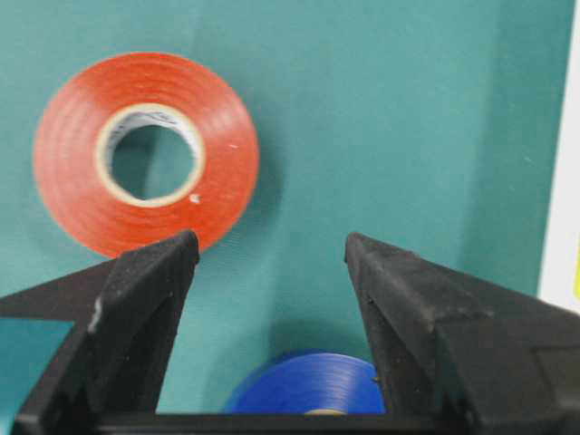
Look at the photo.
> Need depth of point column 200, row 94 from the camera. (in m)
0.207 m
> Need depth of point column 222, row 284 from the camera. (in m)
0.218 m
> Need depth of point column 196, row 333 from the camera. (in m)
0.214 m
> Need depth of point column 86, row 126 from the camera. (in m)
0.199 m
> Need depth of point column 339, row 404 from the camera. (in m)
0.204 m
> Need depth of point column 562, row 39 from the camera. (in m)
0.255 m
> Check whether the distance from the camera to point column 74, row 330 exceeds 0.05 m. (Y/N)
Y
> What distance is there between point column 74, row 330 and point column 200, row 94, in m?
0.137 m
